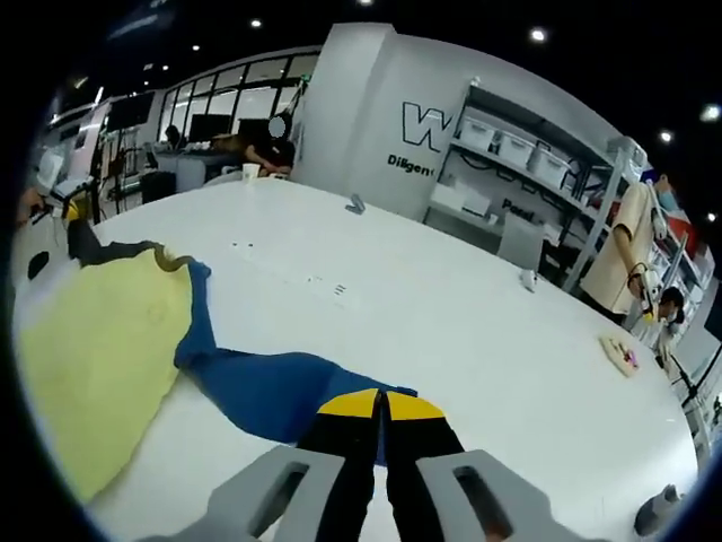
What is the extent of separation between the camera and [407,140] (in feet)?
7.040

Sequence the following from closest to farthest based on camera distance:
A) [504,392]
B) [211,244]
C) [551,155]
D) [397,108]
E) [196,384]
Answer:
[196,384] → [504,392] → [211,244] → [551,155] → [397,108]

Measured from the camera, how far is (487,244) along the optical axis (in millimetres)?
2191

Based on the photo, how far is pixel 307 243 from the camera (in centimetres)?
48.2

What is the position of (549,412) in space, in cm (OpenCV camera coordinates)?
(26.0, 19.2, 24.3)

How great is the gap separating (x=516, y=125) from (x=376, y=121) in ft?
4.854

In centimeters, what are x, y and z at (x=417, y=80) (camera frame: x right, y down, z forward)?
(46.1, -211.7, 180.8)

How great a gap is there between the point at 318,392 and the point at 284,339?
8.1cm

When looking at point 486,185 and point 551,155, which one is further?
point 486,185

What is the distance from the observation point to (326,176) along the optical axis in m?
2.293

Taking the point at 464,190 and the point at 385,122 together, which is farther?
the point at 385,122

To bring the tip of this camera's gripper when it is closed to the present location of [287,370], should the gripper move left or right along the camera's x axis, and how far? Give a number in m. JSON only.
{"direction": "left", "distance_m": 0.098}

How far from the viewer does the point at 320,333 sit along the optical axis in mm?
286

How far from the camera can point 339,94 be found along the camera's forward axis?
1.851m

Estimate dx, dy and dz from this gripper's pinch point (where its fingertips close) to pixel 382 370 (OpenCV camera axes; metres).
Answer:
(-0.001, 0.046, 0.136)

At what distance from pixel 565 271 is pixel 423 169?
66.93 inches

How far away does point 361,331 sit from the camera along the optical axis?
12.18 inches

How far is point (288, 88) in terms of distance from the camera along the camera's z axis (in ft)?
8.121

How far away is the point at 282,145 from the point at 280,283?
1.986 m

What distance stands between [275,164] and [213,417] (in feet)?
6.806

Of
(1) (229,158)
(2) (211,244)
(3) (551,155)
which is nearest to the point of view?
(2) (211,244)

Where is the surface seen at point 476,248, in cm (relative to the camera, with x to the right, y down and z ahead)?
(37.1, -12.2, 80.3)

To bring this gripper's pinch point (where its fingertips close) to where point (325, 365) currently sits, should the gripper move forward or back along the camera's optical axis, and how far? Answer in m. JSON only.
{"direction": "forward", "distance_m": 0.114}

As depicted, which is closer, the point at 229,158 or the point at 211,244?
the point at 211,244

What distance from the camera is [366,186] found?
247.9cm

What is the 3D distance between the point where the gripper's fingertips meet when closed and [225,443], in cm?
16.0

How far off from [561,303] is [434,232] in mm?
527
